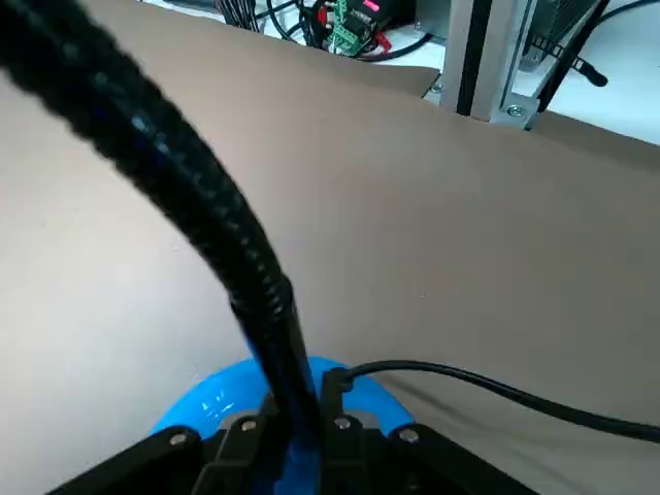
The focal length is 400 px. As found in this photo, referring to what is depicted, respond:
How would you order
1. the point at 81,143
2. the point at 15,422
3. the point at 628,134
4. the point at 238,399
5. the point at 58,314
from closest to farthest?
the point at 238,399, the point at 15,422, the point at 58,314, the point at 628,134, the point at 81,143

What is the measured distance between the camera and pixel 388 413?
16.2 cm

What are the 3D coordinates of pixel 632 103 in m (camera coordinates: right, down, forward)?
(0.217, -0.105, 0.285)

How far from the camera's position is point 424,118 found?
0.932 ft

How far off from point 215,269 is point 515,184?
0.23m

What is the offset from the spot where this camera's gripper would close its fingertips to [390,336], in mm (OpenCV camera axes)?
(38, -11, 45)

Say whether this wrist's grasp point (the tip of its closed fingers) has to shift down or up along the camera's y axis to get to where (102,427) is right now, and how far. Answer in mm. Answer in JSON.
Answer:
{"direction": "down", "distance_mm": 32}

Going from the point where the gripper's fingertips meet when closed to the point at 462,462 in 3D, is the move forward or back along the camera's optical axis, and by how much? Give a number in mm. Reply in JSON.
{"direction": "back", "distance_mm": 65}

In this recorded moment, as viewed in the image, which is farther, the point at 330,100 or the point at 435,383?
the point at 330,100

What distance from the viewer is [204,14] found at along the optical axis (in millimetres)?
450

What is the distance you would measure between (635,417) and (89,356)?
0.867 feet

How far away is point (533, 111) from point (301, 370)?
0.854ft

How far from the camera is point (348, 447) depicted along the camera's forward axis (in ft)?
0.32

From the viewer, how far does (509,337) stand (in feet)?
0.63

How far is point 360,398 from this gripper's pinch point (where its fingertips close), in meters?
0.03

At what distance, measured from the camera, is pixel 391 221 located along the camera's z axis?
23.9 centimetres

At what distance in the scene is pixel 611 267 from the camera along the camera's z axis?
0.21 meters

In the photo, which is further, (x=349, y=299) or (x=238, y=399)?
(x=349, y=299)

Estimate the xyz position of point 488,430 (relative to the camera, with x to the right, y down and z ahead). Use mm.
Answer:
(68, 79, 172)

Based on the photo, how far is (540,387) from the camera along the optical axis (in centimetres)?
17.9

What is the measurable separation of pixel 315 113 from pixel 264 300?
259 millimetres

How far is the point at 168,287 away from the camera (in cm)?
23.3

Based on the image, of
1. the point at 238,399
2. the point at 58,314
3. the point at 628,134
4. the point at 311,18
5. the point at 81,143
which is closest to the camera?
the point at 238,399

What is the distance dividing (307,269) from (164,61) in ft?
0.92

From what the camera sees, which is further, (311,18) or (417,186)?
(311,18)

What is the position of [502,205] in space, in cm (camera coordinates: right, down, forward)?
(10.1, -2.6, 23.5)

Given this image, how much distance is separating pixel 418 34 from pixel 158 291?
1.060ft
